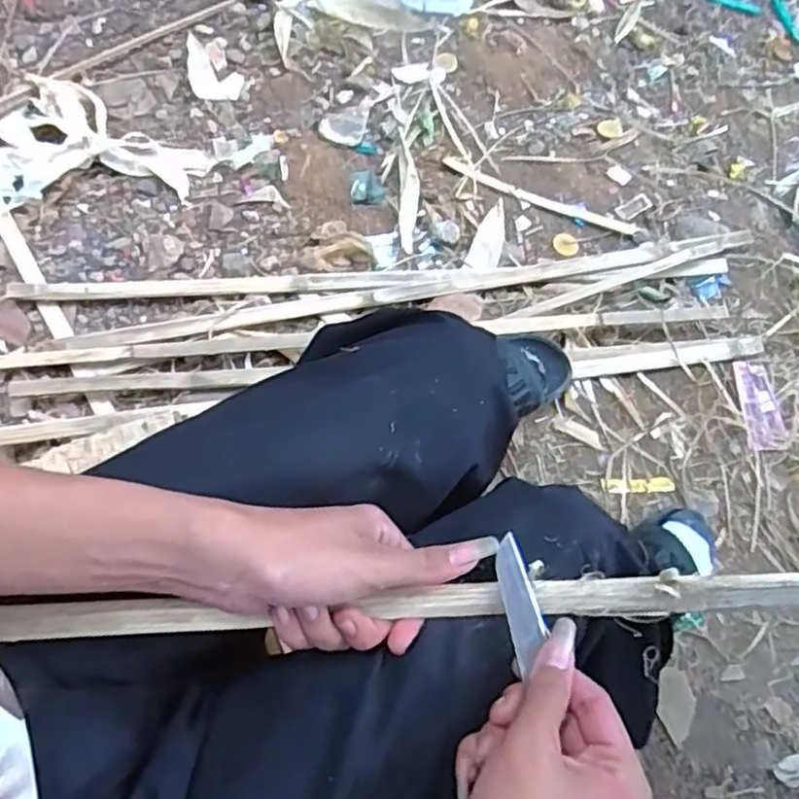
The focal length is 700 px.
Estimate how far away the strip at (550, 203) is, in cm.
105.5
